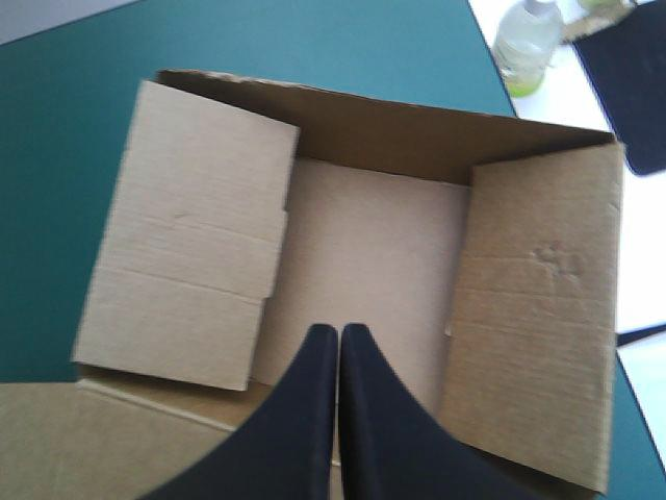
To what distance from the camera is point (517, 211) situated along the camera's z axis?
33.5cm

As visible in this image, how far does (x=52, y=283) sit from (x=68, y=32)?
0.825 feet

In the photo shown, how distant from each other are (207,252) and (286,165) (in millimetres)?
74

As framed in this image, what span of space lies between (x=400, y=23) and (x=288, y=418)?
439mm

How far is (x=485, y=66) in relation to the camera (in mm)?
436

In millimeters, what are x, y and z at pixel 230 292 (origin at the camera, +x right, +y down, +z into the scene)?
(-59, 39, 301)

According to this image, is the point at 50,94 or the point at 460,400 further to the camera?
the point at 50,94

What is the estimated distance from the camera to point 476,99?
42.8 centimetres

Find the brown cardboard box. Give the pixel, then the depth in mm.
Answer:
[376, 239], 404 mm

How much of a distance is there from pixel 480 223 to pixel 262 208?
152 millimetres

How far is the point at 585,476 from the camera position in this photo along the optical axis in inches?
10.02

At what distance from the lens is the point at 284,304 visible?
400 millimetres

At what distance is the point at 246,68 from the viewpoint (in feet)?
1.539

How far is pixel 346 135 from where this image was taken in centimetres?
36.4

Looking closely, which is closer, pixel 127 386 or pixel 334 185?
pixel 127 386

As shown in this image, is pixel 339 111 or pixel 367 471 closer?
pixel 367 471

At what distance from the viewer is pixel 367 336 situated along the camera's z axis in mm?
111

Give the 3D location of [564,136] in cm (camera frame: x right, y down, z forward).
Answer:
(13.9, -5.3, 31.0)
